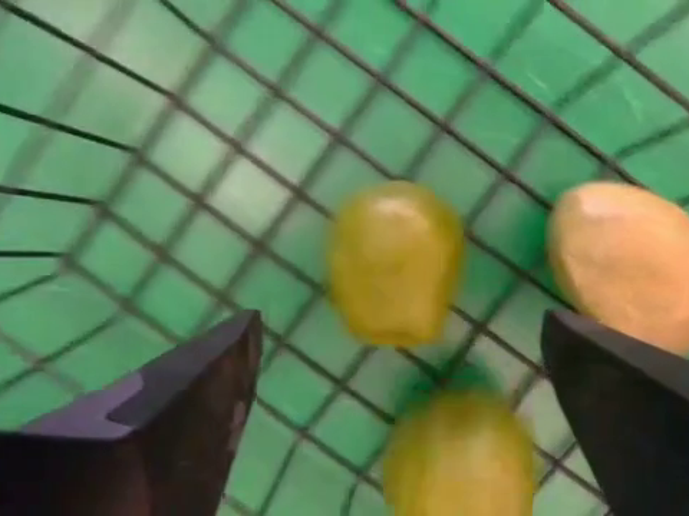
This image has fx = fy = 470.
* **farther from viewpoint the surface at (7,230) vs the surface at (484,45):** The surface at (7,230).
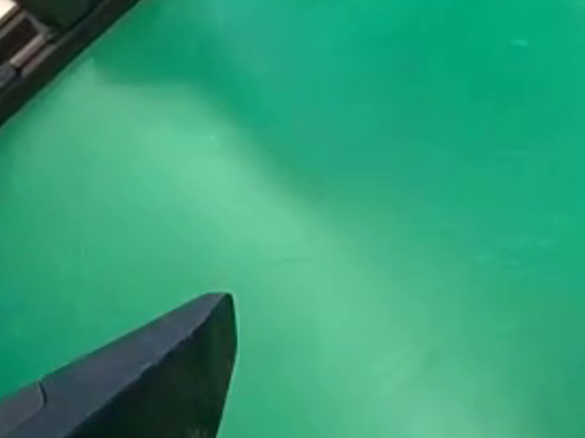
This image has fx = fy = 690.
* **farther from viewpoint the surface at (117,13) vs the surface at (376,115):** The surface at (117,13).
